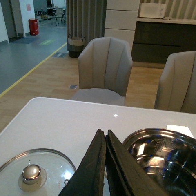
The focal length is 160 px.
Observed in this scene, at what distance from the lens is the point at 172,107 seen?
1.239 m

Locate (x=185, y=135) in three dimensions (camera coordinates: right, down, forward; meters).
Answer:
(0.230, 0.099, 0.438)

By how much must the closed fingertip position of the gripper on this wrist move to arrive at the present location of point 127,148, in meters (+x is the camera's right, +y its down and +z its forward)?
(0.067, 0.097, 0.288)

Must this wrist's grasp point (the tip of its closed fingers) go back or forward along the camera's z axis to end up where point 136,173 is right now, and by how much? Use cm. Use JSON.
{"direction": "back", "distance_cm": 3.6}

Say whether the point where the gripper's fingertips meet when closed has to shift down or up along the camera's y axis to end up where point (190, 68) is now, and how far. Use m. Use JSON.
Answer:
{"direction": "up", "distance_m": 0.223}

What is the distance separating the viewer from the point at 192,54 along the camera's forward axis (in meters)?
1.147

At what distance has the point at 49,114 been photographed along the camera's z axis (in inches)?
28.24

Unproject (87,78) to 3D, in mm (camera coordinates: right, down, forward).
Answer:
(-100, -183, 1548)

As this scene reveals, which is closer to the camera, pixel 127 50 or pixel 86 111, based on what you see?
pixel 86 111

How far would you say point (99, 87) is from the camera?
162.5cm

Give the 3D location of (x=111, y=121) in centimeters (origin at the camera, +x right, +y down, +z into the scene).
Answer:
(5.6, 10.2, 70.0)

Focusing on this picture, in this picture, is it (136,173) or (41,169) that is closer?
(136,173)

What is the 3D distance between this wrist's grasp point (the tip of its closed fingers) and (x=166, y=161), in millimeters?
413

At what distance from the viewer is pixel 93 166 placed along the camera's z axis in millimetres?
68

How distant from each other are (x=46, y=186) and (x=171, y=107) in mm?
1079

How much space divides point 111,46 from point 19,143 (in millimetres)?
1168

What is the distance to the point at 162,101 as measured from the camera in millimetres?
1158

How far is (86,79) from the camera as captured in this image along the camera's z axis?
60.91 inches

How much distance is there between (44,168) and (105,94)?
1.076m

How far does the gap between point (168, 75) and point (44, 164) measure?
955 millimetres

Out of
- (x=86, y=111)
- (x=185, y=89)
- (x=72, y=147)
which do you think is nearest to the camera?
(x=72, y=147)

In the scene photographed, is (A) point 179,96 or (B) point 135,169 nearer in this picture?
(B) point 135,169

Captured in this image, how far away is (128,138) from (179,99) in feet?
3.174

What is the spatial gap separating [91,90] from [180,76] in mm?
750

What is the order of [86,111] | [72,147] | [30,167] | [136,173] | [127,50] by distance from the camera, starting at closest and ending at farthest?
[136,173] → [30,167] → [72,147] → [86,111] → [127,50]

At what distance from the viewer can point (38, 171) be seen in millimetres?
394

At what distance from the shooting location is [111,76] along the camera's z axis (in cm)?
153.1
